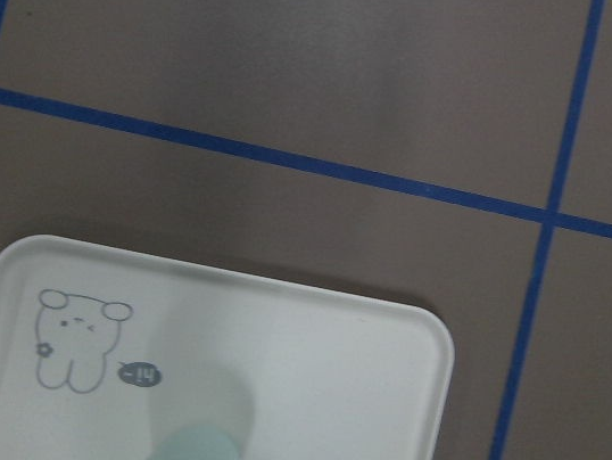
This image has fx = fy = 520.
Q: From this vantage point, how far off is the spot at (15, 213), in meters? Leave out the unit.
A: 0.343
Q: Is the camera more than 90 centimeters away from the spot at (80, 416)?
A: nope
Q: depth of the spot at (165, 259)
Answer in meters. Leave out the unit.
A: 0.349
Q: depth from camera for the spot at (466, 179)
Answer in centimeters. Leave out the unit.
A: 37.1
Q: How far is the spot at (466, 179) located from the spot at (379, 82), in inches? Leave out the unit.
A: 3.6
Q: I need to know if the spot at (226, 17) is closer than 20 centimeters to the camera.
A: nope
